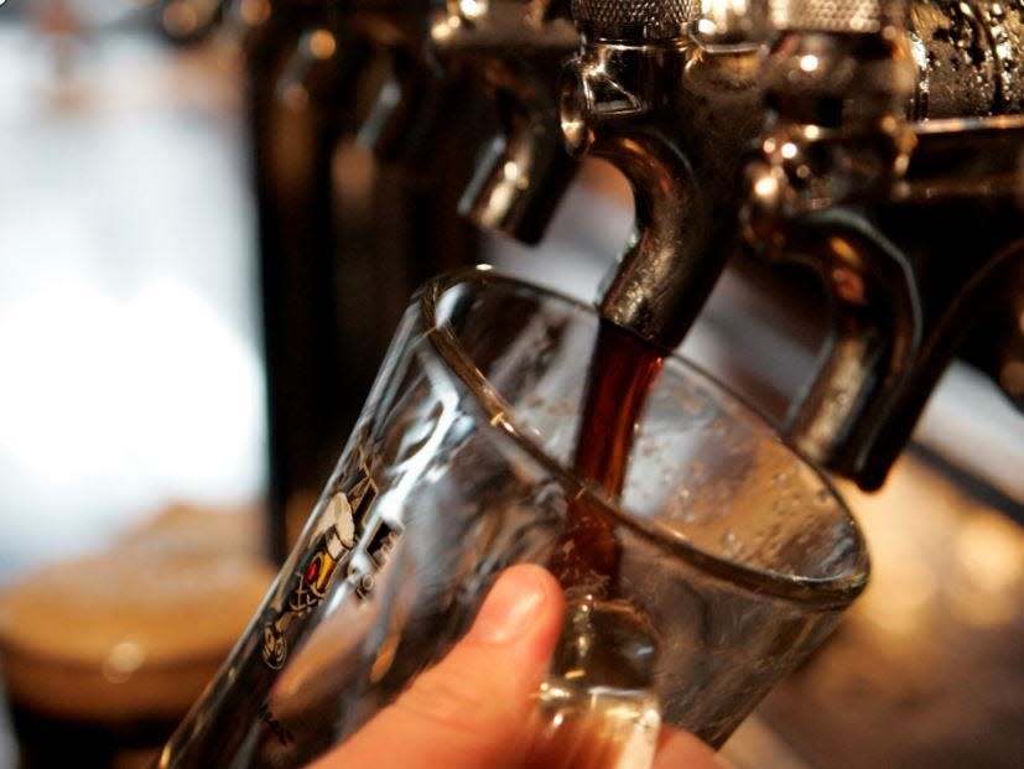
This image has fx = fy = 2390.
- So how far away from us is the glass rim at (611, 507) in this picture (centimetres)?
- 39.2 cm
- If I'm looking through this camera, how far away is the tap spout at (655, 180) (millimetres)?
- 415 mm
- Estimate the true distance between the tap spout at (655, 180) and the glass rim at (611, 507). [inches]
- 2.4 in
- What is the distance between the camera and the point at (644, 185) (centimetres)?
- 41.6 cm
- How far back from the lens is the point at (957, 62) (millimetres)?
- 406 mm
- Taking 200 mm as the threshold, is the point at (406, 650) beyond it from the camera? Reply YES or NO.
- YES
